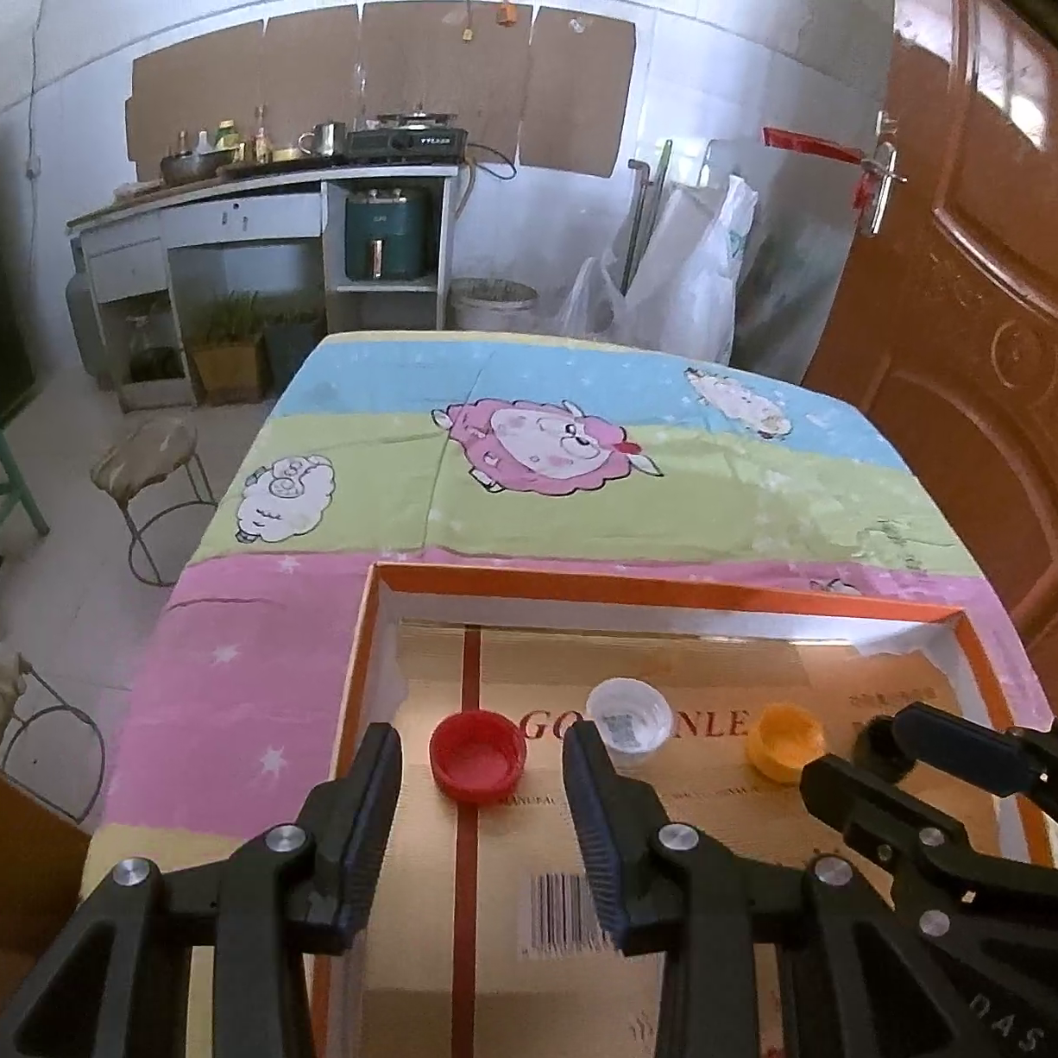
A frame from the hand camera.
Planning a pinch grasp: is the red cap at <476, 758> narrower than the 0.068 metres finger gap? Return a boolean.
True

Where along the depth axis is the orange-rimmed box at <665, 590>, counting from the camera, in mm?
193 millimetres.

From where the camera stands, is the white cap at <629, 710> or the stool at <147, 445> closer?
The white cap.

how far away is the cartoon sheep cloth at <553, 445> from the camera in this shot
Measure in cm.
30.5 centimetres.

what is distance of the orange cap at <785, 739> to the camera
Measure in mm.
172 millimetres.

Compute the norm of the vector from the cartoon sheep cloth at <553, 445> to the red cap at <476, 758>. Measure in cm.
20.4 centimetres.

